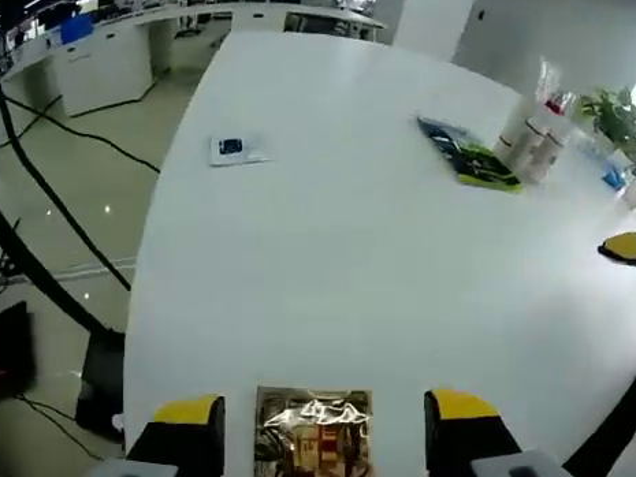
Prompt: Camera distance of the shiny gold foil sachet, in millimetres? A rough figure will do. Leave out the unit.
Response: 118

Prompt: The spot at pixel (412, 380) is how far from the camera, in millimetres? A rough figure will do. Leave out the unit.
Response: 146

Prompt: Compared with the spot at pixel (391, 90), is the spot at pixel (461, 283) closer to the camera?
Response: Yes.

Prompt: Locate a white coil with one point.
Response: Not in frame.

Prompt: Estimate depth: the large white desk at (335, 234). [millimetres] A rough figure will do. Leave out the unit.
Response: 212

